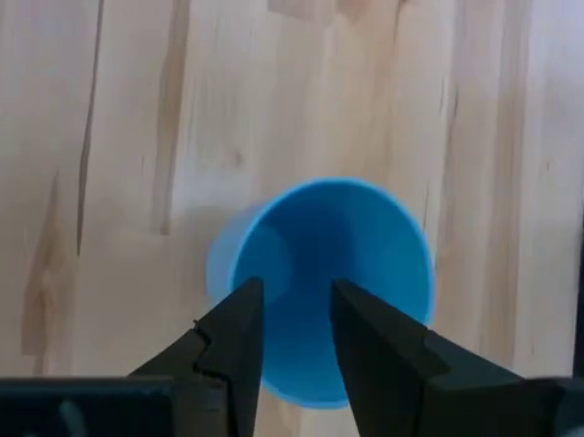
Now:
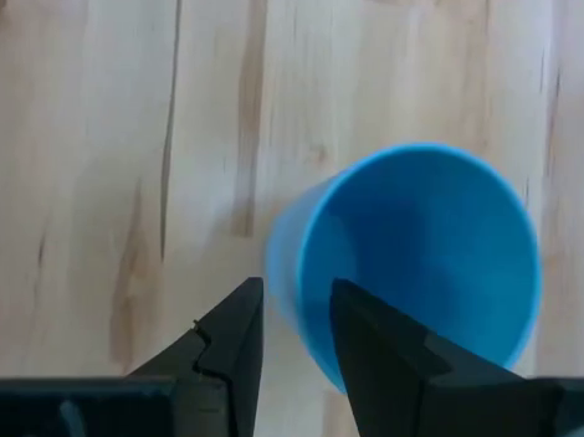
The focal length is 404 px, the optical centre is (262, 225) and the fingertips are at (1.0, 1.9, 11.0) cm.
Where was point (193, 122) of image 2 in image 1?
[112, 121]
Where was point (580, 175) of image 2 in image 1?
[473, 185]
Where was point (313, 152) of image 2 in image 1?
[230, 155]
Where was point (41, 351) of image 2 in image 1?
out of view
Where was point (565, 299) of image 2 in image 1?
[457, 296]
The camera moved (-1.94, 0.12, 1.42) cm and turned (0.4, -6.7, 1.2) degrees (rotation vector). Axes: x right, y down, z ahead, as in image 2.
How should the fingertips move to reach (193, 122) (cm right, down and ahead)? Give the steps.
Same point in image 1: (112, 121)
Lens distortion: small
Corrected for the turn = (112, 121) rotated by (-0.4, 6.7, -1.2) degrees = (162, 130)
Shift in x = 162 - 193 = -31 px
Pixels from centre = 162 - 262 = -100 px
Depth = (focal length * move right - pixels from centre * move ahead) / shift = (404 * (-1.94) - (-100) * 1.42) / (-31) = (-783.76 - (-142)) / (-31) = -641.76 / (-31) = 20.7 cm
Right of the camera = (x - centre x) * depth / focal length = (193 - 262) * 20.7 / 404 = -3.5 cm
Down from the camera = (y - centre y) * depth / focal length = (122 - 225) * 20.7 / 404 = -5.3 cm
Offset = (right, down, depth) - fingertips = (-3.5, -5.3, 20.7) - (1.0, 1.9, 11.0) = (-4.5, -7.2, 9.7) cm
Between the fingers? no
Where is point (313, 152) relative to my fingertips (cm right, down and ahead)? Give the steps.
Same point in image 1: (230, 155)
Lens distortion: small
Corrected for the turn = (230, 155) rotated by (-0.4, 6.7, -1.2) degrees = (276, 158)
Shift in x = 276 - 313 = -37 px
Pixels from centre = 276 - 262 = 14 px
Depth = (focal length * move right - pixels from centre * move ahead) / shift = (404 * (-1.94) - 14 * 1.42) / (-37) = (-783.76 - 19.88) / (-37) = -803.64 / (-37) = 21.7 cm
Right of the camera = (x - centre x) * depth / focal length = (313 - 262) * 21.7 / 404 = 2.7 cm
Down from the camera = (y - centre y) * depth / focal length = (152 - 225) * 21.7 / 404 = -3.9 cm
Offset = (right, down, depth) - fingertips = (2.7, -3.9, 21.7) - (1.0, 1.9, 11.0) = (1.7, -5.8, 10.7) cm
Between the fingers? no
